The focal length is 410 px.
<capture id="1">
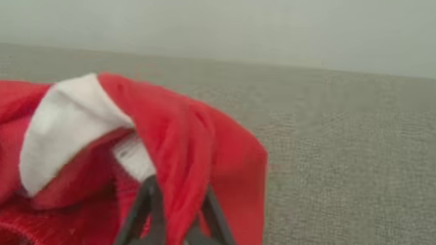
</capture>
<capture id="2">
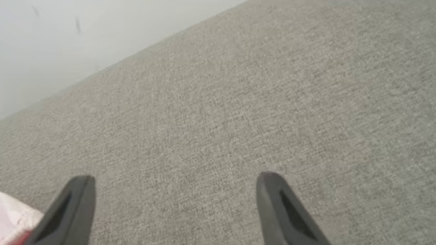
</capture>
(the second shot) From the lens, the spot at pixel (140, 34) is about 48 cm away.
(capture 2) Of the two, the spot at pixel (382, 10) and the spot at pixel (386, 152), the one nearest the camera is the spot at pixel (386, 152).
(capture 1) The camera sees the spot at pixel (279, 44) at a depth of 51 cm.
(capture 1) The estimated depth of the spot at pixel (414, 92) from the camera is 31 cm.
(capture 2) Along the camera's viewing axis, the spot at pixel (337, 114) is 17 cm out.
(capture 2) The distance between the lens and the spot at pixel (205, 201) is 16 cm.
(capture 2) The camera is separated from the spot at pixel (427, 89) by 17 cm.
